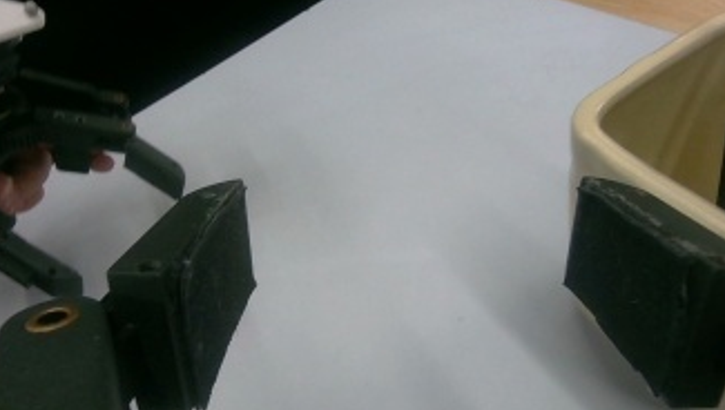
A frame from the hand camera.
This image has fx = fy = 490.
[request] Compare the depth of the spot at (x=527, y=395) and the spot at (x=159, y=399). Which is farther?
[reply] The spot at (x=527, y=395) is further.
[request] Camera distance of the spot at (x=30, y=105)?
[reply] Somewhere near 259 mm.
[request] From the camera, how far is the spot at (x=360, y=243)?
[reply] Depth: 282 mm.
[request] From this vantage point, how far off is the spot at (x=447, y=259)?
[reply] The depth is 256 mm.
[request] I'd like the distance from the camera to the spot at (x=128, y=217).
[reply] It's roughly 370 mm from the lens.
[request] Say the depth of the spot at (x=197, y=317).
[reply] I'd estimate 76 mm.
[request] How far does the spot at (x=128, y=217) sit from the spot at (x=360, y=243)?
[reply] About 196 mm apart.
